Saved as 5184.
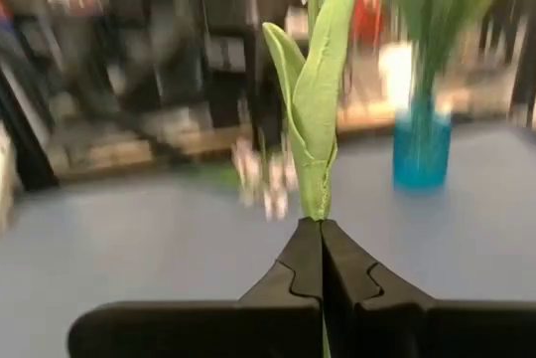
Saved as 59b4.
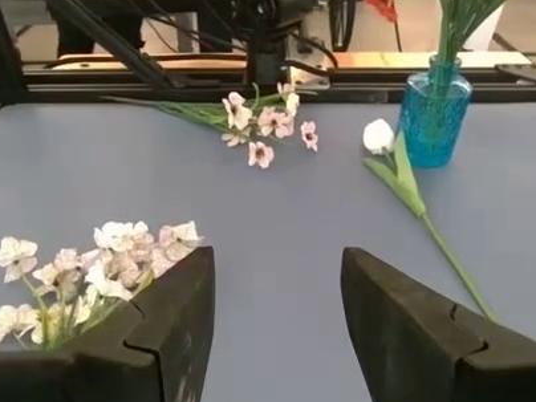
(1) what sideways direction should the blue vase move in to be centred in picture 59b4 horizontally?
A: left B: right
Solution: A
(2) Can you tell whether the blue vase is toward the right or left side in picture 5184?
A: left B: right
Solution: B
